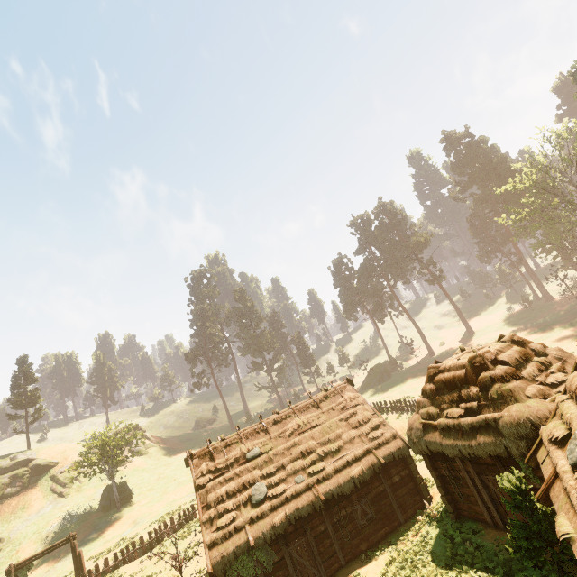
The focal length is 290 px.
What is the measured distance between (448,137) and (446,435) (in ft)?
242

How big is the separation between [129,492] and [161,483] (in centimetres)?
459

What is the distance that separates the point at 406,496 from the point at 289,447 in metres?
7.27

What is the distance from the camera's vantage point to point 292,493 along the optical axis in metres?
15.8

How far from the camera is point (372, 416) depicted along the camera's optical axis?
19.8 meters

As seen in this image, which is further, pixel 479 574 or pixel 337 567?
pixel 337 567

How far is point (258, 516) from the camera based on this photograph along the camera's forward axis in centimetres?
1518

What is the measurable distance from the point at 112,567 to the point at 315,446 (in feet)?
66.9

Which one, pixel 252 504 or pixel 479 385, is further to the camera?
pixel 252 504

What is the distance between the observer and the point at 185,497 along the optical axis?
33.6 m

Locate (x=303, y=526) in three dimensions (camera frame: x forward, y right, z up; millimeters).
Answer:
(15273, 788, -12577)

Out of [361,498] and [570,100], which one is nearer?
[361,498]

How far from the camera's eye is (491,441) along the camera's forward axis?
10.7 metres

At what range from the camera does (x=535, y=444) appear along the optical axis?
940cm

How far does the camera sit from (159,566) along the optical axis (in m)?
21.7

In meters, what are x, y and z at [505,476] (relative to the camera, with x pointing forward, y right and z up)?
(8.93, 6.71, -5.82)

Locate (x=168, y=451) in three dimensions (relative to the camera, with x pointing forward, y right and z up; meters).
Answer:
(54.94, -22.92, -30.99)

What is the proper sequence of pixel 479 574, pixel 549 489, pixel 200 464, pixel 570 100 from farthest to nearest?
pixel 570 100 > pixel 200 464 > pixel 479 574 > pixel 549 489

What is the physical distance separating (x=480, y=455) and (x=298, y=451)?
10178 mm

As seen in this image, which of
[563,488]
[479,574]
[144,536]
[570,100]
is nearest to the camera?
[563,488]

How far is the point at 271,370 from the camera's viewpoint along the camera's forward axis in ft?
245

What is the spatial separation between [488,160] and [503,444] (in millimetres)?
66457

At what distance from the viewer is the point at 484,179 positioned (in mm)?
59375
